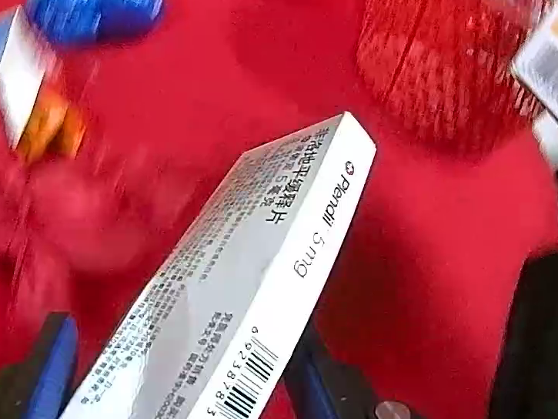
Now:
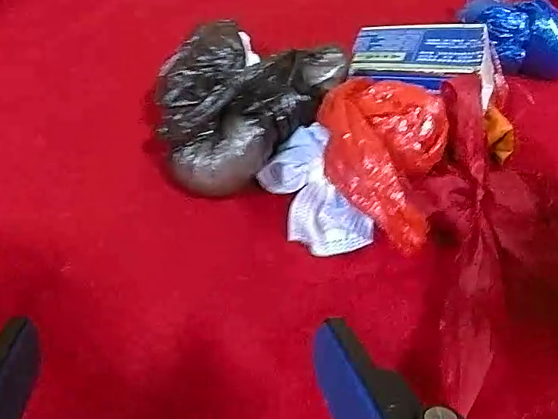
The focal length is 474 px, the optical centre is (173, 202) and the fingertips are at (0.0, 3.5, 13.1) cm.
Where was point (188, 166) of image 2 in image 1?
out of view
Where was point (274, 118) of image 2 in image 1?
out of view
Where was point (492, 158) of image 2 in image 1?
[52, 154]
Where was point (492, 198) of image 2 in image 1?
[41, 202]
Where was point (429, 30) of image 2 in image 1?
out of view
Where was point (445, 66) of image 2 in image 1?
out of view
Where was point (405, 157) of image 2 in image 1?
out of view
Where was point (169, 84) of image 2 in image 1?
out of view
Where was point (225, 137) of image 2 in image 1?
out of view
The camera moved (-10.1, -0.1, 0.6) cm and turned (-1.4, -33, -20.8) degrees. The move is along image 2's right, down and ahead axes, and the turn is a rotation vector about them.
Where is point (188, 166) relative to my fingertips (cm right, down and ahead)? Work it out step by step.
Same point in image 1: out of view, so can't triangulate
Estimated depth ≈ 25.5 cm
Right of the camera = (x - centre x) * depth / focal length = (188 - 173) * 25.5 / 474 = 0.8 cm
Down from the camera = (y - centre y) * depth / focal length = (166 - 202) * 25.5 / 474 = -1.9 cm
From the fingertips = (right, down, depth) - fingertips = (0.8, -1.9, 25.5) - (0.0, 3.5, 13.1) = (0.8, -5.4, 12.4) cm
Is that point where the fingertips would close? no
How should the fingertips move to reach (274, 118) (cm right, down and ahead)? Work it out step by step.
Same point in image 1: out of view, so can't triangulate
Estimated depth ≈ 24.6 cm
Right of the camera ≈ 5.4 cm
Down from the camera ≈ -4.4 cm
From the fingertips = (right, down, depth) - fingertips = (5.4, -4.4, 24.6) - (0.0, 3.5, 13.1) = (5.4, -7.9, 11.5) cm
Is that point where the fingertips would close? no
